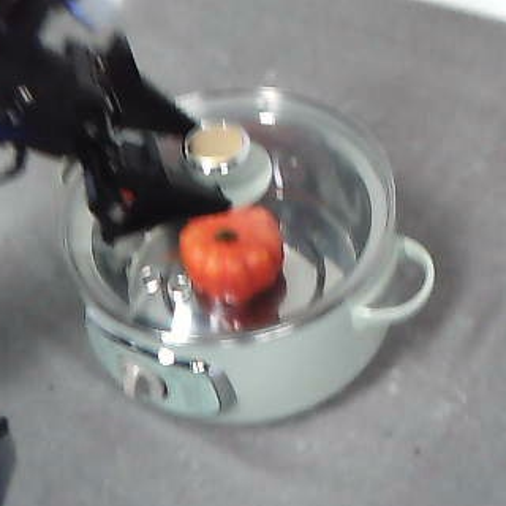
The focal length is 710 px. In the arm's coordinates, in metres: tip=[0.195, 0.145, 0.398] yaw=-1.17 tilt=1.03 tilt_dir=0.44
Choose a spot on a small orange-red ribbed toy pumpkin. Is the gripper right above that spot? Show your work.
Small orange-red ribbed toy pumpkin: at (231, 252)
Going straight down, the gripper lands: below the image
Offset right in the image: about -0.040 m
Offset up in the image: about 0.286 m
Image right, in the arm's axes = (cos(yaw), sin(yaw)) = (cos(-1.17), sin(-1.17)) = (0.390, -0.921)
Image up, in the arm's axes = (-sin(yaw), cos(yaw)) = (0.921, 0.390)
Move = offset right * image right + offset up * image up = -0.040 * (0.390, -0.921) + 0.286 * (0.921, 0.390) = (0.248, 0.148) m
New position = tip + move = (0.195, 0.145) + (0.248, 0.148) = (0.443, 0.293) m
Distance to move = sqrt(0.248^2 + 0.148^2) = 0.289 m
Lined up (within 0.02 m)? 0.289 >= 0.02, so no
